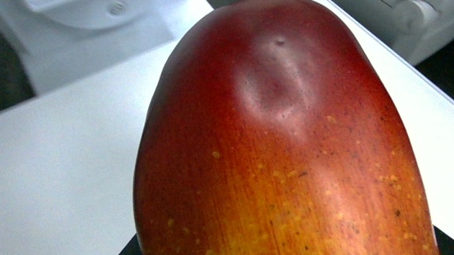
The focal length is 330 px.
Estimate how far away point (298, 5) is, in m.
0.08
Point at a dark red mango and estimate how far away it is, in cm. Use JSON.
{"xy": [285, 167], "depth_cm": 6.0}
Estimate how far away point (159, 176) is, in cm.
6.6
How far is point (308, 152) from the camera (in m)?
0.06
